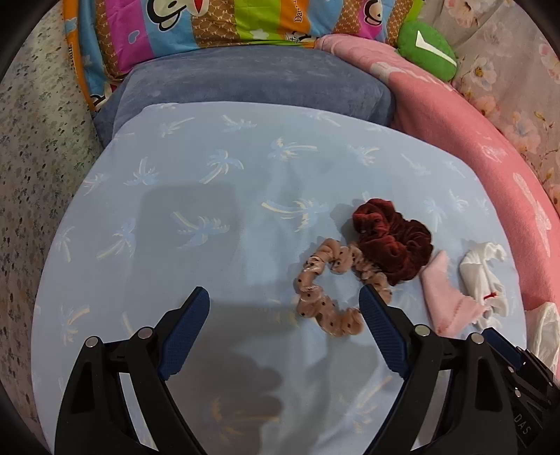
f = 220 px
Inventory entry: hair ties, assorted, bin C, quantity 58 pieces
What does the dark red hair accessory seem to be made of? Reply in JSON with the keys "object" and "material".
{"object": "dark red hair accessory", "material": "velvet-like fabric"}
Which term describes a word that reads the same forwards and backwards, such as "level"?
Such a word is called a palindrome.
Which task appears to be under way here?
Picking up or sorting scrunchies
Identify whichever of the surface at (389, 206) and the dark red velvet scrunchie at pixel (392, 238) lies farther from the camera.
The surface at (389, 206)
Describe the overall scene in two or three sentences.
Several scrunchies and small pieces of fabric lie on a pale blue cushioned surface printed with palm trees. Colourful patterned fabrics and cushions surround it, and black gripper fingers reach in from the bottom of the view.
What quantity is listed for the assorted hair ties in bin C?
58 pieces
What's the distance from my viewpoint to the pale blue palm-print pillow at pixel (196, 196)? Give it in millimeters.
184 millimetres
